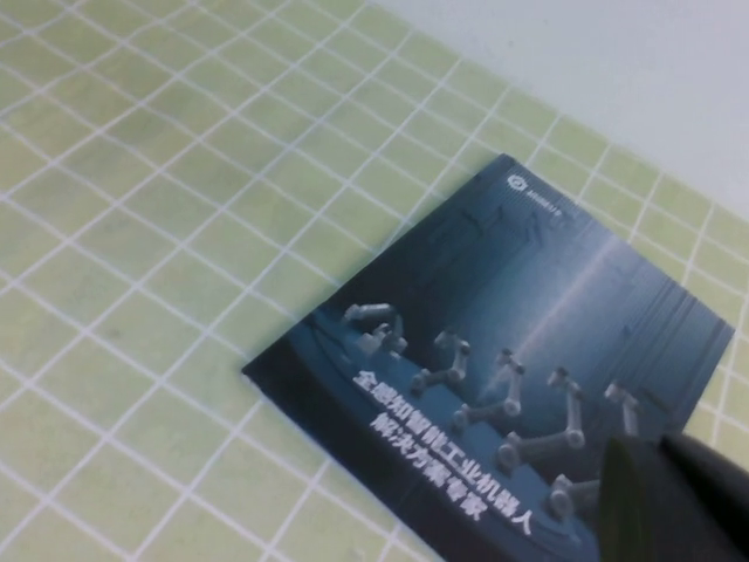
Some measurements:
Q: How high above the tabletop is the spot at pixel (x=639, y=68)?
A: It's 0.065m up.
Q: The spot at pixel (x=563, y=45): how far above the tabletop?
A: It's 0.051m up.
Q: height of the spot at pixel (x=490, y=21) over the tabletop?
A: It's 0.037m up.
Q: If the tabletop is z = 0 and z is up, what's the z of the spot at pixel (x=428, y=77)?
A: Its height is 0.000m.
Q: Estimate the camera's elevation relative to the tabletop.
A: It's 0.347m up.
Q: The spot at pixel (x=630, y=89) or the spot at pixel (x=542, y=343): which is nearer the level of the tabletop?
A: It's the spot at pixel (x=542, y=343).
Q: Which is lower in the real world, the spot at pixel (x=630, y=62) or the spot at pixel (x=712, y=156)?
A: It's the spot at pixel (x=712, y=156).
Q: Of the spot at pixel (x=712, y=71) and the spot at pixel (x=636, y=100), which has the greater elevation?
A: It's the spot at pixel (x=712, y=71).
